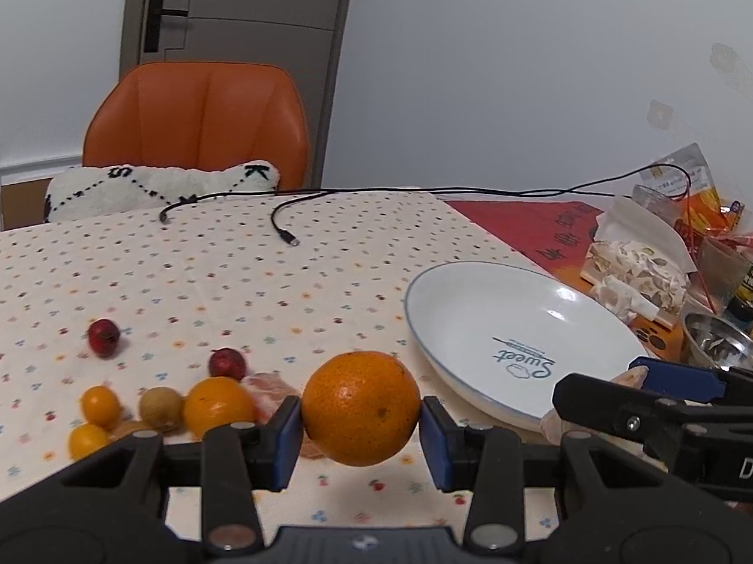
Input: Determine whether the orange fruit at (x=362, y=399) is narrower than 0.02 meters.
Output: No
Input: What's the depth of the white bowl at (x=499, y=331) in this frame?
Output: Approximately 0.367 meters
